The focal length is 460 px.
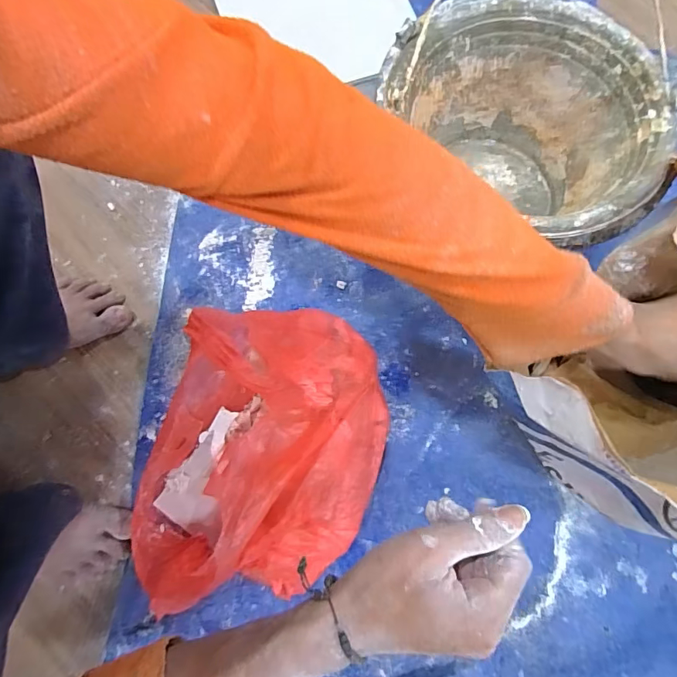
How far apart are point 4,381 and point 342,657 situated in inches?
21.62

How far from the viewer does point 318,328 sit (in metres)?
0.529

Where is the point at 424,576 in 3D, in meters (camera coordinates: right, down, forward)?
(0.050, 0.139, 0.267)

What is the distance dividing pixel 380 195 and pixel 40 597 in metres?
0.609

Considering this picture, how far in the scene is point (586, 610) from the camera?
1.743ft

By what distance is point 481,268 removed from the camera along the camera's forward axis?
0.268 metres

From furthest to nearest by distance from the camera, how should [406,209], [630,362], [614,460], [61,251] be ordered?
[61,251] → [630,362] → [614,460] → [406,209]

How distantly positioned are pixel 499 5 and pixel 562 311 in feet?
1.115

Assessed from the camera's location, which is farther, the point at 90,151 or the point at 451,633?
the point at 451,633

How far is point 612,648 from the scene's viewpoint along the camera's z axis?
0.515m

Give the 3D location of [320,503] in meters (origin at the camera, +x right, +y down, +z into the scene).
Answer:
(-0.020, 0.178, 0.495)

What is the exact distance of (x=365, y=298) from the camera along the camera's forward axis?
1.998 feet

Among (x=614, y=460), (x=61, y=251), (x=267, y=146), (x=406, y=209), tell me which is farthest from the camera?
(x=61, y=251)

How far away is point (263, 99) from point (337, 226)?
75 mm

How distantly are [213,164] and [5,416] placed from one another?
0.544m

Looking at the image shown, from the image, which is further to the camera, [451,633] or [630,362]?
[630,362]

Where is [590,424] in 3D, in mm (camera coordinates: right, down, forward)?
(161, 55, 293)

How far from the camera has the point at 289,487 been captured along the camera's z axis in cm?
50.0

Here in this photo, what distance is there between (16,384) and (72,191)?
27.2 cm

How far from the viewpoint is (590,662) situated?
0.511 meters

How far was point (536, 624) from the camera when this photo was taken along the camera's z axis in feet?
1.749

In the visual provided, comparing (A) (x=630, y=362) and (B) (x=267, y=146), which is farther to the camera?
(A) (x=630, y=362)

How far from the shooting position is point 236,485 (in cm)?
46.3
